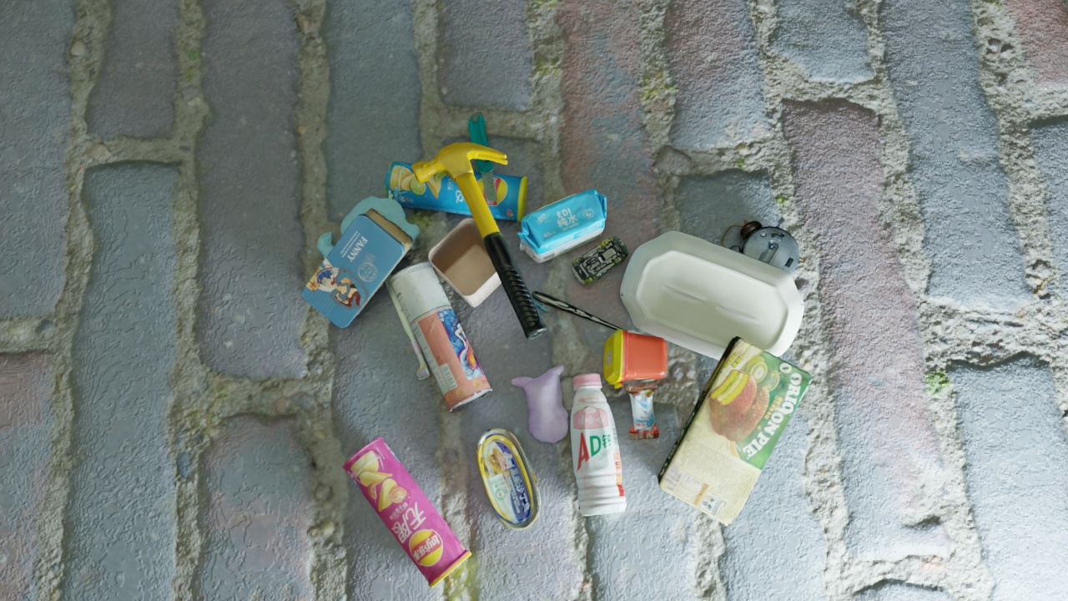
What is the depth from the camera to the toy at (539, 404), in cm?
111.9
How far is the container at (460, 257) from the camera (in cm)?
112.6
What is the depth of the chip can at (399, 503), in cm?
107.6
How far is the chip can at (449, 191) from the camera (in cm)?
117.1
